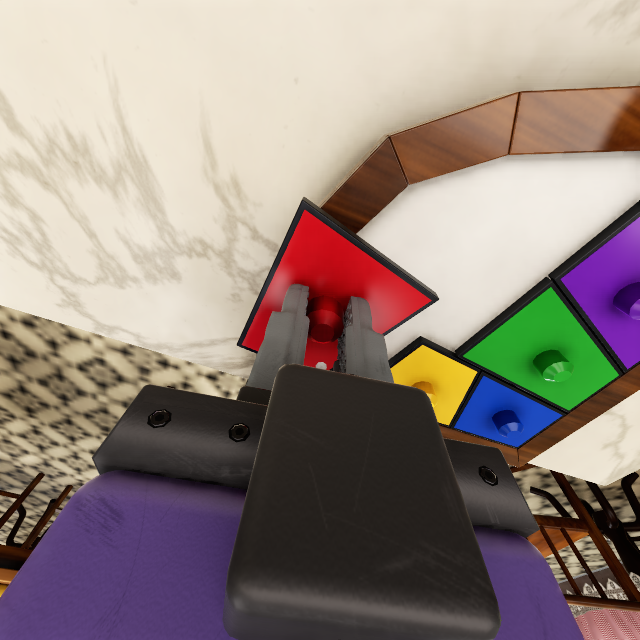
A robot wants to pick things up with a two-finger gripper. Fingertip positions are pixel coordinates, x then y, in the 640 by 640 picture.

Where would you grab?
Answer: [[517, 354], [582, 368]]

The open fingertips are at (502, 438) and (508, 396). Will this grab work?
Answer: Yes

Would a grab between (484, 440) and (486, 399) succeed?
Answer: No

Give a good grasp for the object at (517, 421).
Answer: [[472, 427], [541, 410]]

